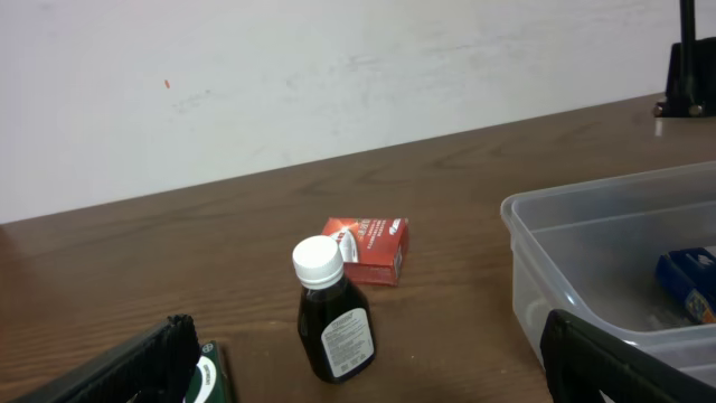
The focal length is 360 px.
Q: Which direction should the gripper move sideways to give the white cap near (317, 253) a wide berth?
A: right
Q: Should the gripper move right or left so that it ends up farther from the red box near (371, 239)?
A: left
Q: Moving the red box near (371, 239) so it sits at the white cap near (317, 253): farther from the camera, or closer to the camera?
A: closer
